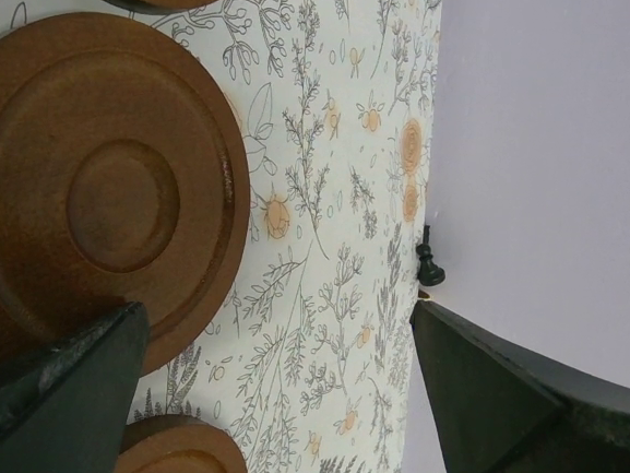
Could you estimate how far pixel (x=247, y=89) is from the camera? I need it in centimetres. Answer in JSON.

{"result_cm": 19.2}

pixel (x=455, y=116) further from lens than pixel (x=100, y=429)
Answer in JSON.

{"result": true}

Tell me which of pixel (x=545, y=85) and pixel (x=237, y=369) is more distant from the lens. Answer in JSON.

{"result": "pixel (x=545, y=85)"}

